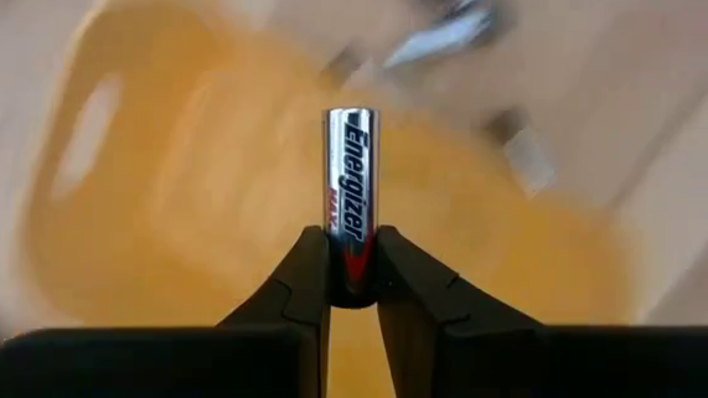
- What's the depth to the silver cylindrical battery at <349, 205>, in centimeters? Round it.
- 9 cm
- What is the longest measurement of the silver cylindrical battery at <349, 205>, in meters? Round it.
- 0.04 m
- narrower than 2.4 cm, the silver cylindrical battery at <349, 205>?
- yes
